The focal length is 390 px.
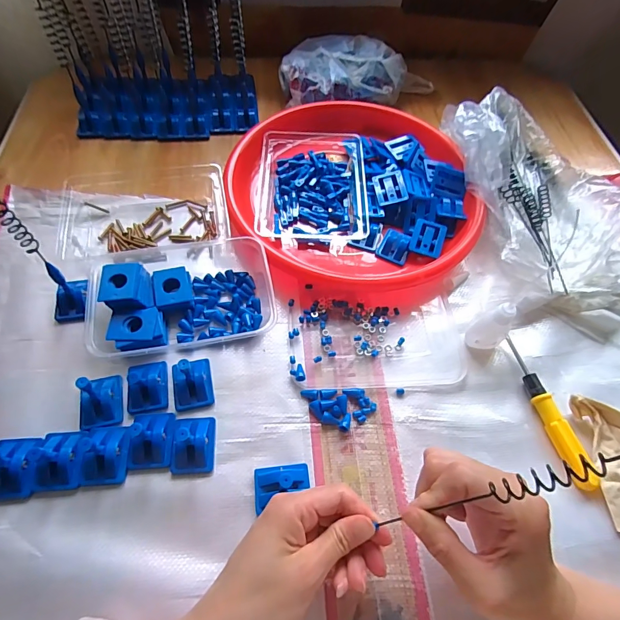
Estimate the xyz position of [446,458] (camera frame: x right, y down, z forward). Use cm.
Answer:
(8.7, 9.5, 25.3)

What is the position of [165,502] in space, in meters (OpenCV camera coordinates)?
(-0.113, 0.152, 0.311)

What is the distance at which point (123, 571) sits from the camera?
0.934 ft

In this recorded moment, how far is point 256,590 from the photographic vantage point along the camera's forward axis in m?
0.232

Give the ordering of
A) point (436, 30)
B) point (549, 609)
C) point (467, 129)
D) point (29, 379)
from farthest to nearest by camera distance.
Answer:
point (436, 30) → point (467, 129) → point (29, 379) → point (549, 609)

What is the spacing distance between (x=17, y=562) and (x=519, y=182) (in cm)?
60.6

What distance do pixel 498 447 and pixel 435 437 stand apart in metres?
0.056

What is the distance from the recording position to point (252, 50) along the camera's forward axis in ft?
2.081

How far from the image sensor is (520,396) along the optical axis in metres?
0.373

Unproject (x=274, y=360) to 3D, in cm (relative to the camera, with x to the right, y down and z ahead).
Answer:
(-3.4, 4.8, 37.9)

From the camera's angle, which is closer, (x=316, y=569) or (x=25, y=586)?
(x=316, y=569)

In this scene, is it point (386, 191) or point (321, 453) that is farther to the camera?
point (386, 191)

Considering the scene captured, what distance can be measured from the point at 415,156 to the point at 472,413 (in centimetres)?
32.5

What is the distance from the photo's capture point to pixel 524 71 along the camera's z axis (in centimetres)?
68.4

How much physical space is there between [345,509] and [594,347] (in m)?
0.315

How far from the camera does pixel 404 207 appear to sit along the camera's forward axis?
1.532 feet

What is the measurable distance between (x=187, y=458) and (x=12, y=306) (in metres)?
0.245

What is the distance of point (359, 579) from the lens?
0.836 feet

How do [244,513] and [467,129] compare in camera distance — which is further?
[467,129]

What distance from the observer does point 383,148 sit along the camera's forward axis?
51.8 centimetres

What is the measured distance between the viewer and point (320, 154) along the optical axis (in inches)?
20.11

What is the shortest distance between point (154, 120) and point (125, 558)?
1.691 feet

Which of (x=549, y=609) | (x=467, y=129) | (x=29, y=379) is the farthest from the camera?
(x=467, y=129)
